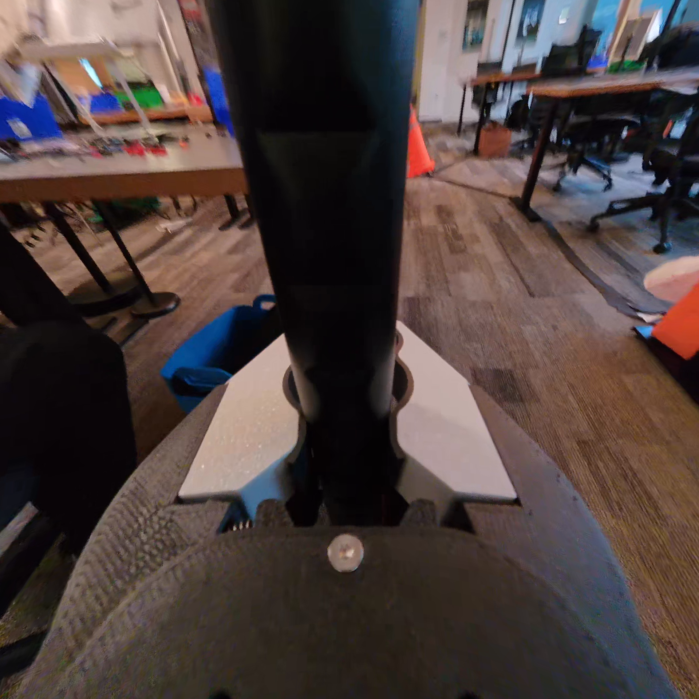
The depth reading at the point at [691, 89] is 1.40 m.
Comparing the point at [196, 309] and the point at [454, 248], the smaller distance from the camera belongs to the point at [196, 309].
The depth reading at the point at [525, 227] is 2.05 m.
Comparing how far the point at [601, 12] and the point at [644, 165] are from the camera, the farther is the point at [601, 12].
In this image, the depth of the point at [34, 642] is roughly 0.56 m.
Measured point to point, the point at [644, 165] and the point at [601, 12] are 5.81 m apart.
